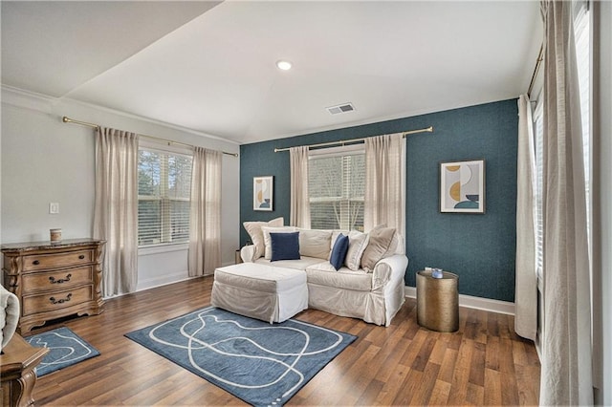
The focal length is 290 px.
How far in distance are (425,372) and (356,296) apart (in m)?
1.10

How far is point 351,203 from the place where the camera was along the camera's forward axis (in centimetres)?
448

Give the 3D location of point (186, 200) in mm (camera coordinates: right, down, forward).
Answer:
(-1988, -56, 4867)

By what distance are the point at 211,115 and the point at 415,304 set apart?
3880 millimetres

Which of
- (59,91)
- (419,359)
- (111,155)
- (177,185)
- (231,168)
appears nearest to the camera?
(419,359)

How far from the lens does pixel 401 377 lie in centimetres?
208

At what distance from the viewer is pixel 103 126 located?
3838mm

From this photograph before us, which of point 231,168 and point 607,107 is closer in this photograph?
point 607,107

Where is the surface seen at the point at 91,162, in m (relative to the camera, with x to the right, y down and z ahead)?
(-2.76, -0.52, 3.74)

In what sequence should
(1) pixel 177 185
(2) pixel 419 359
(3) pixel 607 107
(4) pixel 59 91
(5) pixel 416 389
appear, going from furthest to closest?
(1) pixel 177 185, (4) pixel 59 91, (2) pixel 419 359, (5) pixel 416 389, (3) pixel 607 107

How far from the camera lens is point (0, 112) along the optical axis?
302 centimetres

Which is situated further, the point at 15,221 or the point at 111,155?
the point at 111,155

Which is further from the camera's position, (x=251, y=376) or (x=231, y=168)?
(x=231, y=168)

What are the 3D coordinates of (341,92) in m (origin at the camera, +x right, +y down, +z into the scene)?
(0.45, -1.39, 3.63)

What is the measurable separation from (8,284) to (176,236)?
6.80 ft

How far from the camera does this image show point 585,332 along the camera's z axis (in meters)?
1.06

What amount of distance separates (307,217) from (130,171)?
2.66 meters

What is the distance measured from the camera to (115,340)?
263 cm

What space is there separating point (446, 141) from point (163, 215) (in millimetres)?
4219

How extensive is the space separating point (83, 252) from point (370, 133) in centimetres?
393

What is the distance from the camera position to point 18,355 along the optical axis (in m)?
1.02

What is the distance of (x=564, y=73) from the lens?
1.19 m

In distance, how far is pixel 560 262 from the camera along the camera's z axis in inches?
45.8
